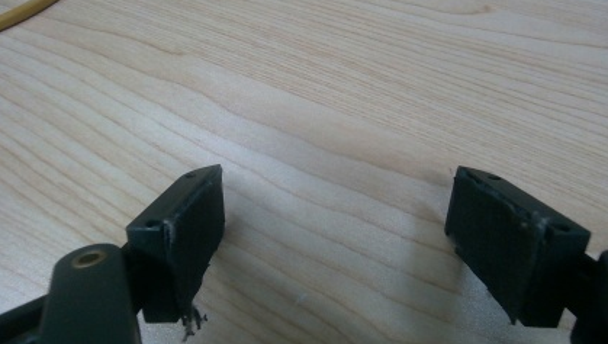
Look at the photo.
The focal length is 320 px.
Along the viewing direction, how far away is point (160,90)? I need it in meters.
About 0.163 m
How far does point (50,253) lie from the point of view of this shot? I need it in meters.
About 0.136 m
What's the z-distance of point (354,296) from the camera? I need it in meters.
About 0.122 m
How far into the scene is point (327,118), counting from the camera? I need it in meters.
About 0.154 m
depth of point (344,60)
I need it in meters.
About 0.169 m
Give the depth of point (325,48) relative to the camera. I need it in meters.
About 0.173 m
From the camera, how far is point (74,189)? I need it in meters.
About 0.146 m
